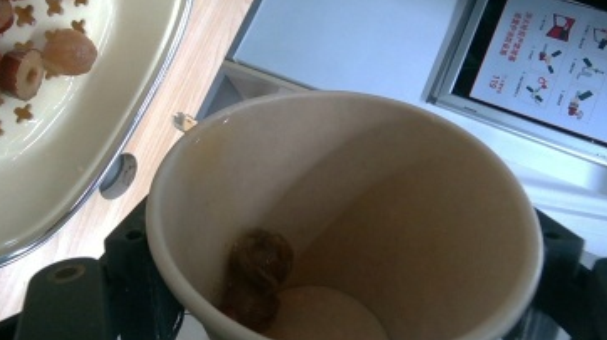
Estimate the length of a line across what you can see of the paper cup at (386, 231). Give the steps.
Physical size ≈ 7.3 cm
Edge pixels: (146, 231), (540, 231)
Size in the image = 540 - 146 = 394 px
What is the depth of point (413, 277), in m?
0.108
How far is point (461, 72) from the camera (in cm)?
137.9
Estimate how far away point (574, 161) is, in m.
1.276
